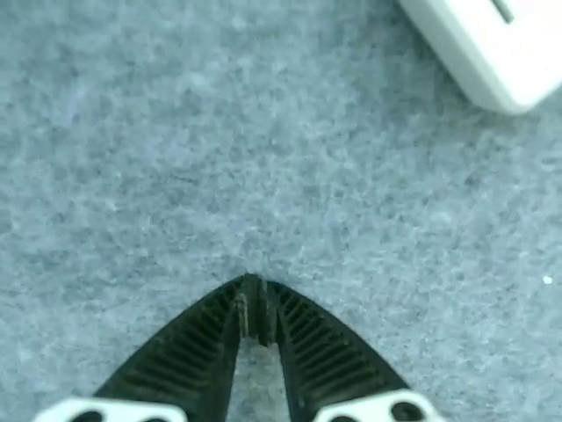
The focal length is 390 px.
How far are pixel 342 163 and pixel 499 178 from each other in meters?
0.046

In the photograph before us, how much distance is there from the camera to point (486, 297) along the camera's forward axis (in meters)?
0.123

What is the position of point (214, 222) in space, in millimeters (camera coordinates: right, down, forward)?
(-22, 3, 114)

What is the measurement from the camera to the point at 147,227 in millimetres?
114

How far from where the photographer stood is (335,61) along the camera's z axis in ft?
0.344

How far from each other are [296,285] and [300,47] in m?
0.067

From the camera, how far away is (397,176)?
0.110 m

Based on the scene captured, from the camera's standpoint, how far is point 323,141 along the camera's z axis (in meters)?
0.107

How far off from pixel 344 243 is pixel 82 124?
79 mm

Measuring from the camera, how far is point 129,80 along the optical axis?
10.4 cm

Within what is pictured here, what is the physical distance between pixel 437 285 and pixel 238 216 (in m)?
0.062

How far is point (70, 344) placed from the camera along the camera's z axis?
0.124 metres

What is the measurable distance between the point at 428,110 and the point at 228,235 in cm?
6.6

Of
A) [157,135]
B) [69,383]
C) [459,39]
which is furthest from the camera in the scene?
[69,383]

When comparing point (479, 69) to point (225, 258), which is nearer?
point (479, 69)

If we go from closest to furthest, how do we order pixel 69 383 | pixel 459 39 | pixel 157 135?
pixel 459 39
pixel 157 135
pixel 69 383

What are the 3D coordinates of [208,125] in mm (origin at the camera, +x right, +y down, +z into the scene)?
(-22, -23, 106)

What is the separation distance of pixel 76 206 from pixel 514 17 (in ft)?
0.383

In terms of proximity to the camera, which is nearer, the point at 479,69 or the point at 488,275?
the point at 479,69

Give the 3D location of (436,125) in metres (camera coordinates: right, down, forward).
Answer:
(0.040, -0.024, 0.109)

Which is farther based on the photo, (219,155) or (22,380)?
(22,380)

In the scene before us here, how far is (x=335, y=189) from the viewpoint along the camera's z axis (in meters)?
0.110

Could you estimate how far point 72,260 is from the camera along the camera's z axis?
0.384 ft
